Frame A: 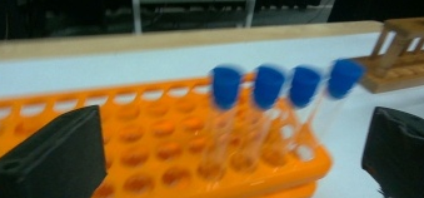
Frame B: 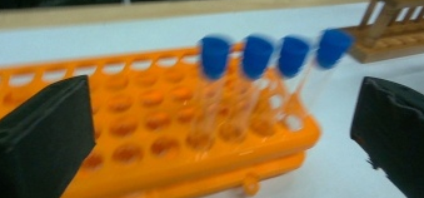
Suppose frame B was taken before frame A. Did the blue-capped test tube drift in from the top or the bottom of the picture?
The top
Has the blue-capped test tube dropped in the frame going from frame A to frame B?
No
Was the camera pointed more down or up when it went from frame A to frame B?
Down
